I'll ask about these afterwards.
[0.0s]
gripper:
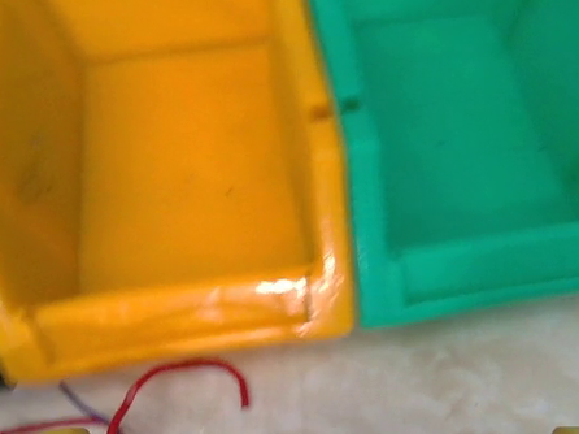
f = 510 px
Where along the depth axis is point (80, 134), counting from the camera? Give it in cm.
Close to 25.2 centimetres.
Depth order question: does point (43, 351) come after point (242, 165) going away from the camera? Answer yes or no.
No.
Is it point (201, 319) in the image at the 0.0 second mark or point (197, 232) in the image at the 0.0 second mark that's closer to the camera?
Point (201, 319) in the image at the 0.0 second mark is closer to the camera.
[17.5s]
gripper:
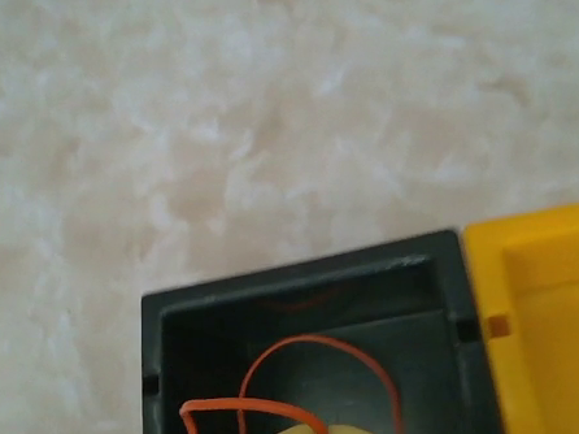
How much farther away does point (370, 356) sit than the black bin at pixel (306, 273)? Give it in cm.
By about 5.3 centimetres.
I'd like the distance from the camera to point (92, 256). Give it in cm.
I'd estimate 31.2 centimetres.
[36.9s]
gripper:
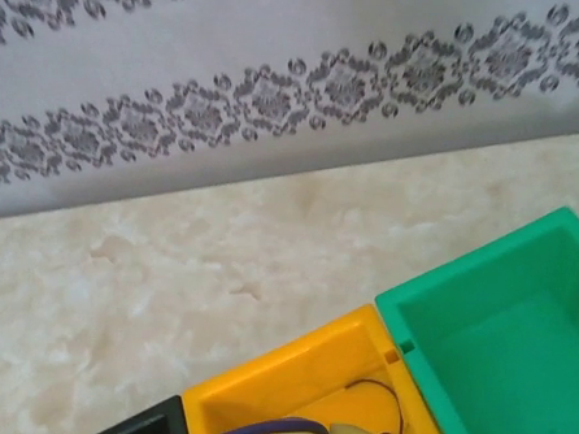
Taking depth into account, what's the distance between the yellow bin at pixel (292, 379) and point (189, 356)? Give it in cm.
It's about 12.3 centimetres.
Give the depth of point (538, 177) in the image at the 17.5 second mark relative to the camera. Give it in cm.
That's 24.1 centimetres.
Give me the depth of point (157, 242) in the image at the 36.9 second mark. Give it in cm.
46.5 centimetres, roughly.
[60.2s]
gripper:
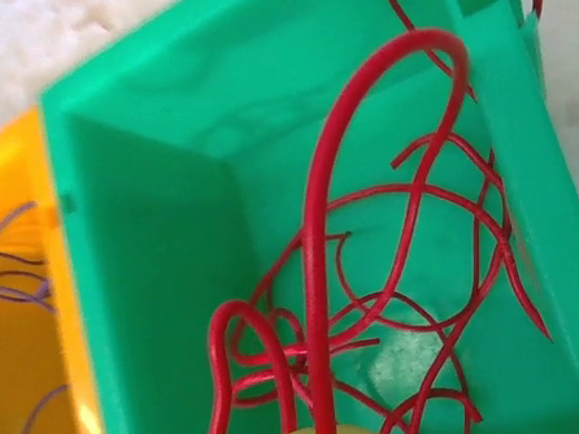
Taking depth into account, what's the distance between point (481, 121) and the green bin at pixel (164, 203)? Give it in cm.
10.3 centimetres
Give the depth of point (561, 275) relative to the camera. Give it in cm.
It's roughly 8.1 centimetres from the lens.
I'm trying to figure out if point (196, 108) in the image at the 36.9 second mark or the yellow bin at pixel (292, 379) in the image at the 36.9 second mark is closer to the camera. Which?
The closer one is the yellow bin at pixel (292, 379) in the image at the 36.9 second mark.
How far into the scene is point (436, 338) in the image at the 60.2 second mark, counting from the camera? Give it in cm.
Somewhere near 16.4 centimetres.
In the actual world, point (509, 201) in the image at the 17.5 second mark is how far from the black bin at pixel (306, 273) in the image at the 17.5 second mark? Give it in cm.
Just about 12.0 centimetres.
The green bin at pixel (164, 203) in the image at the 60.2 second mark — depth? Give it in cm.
The camera is 16.3 centimetres from the green bin at pixel (164, 203) in the image at the 60.2 second mark.
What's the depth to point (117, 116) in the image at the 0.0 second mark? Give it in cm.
Estimated at 25.9 centimetres.
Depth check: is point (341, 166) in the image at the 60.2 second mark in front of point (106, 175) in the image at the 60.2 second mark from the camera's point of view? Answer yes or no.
No.
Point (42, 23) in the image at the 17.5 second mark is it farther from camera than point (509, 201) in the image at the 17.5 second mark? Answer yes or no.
Yes.
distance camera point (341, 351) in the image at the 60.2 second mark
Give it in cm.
The depth is 17.8 centimetres.
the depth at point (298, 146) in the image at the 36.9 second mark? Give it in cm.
Approximately 45.0 centimetres.
